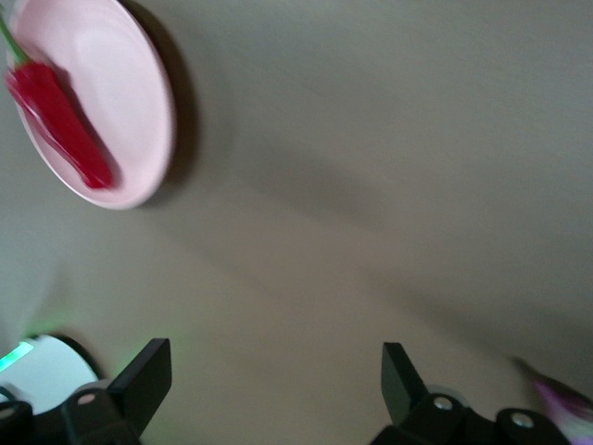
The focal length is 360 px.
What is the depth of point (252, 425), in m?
0.43
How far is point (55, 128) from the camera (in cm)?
33.9
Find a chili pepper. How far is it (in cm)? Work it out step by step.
Location: (31, 82)
Opposite edges: (28, 114), (63, 90)
Apparent size = √((63 − 28)² + (114 − 90)²) = 42 px
Physical size ≈ 3.9 cm
Depth = focal length × physical size / apparent size = 360 × 3.9 / 42 = 33.4 cm
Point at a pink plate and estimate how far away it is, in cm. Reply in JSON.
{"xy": [102, 55], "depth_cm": 32.4}
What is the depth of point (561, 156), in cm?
21.7
